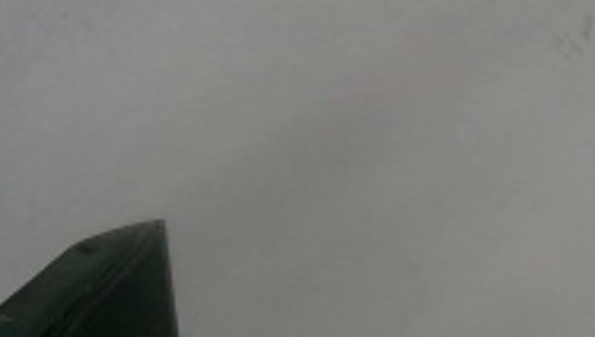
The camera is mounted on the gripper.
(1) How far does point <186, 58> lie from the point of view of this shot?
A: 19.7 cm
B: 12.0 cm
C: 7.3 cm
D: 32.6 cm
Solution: A
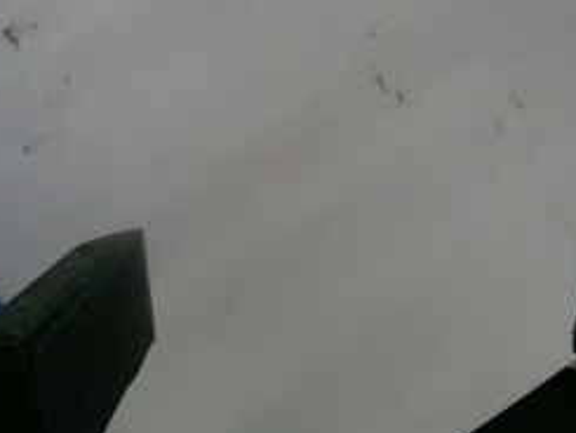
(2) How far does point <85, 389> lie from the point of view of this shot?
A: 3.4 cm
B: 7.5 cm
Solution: B
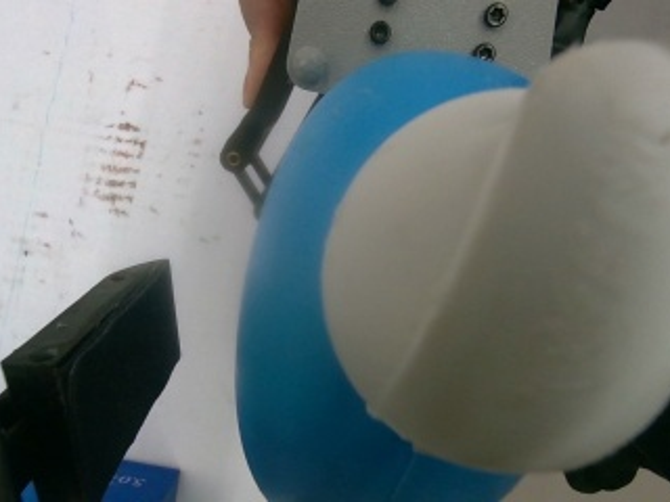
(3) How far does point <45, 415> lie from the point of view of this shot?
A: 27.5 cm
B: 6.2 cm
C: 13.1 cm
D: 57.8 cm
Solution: B
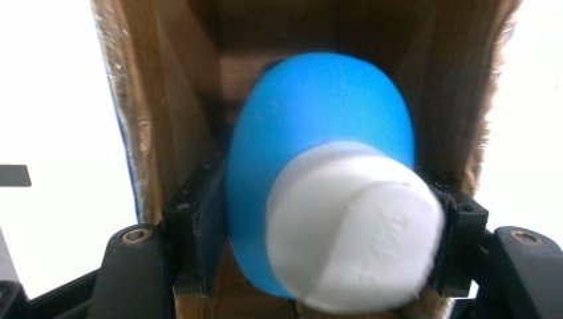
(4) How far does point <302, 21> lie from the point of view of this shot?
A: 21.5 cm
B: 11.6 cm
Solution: A
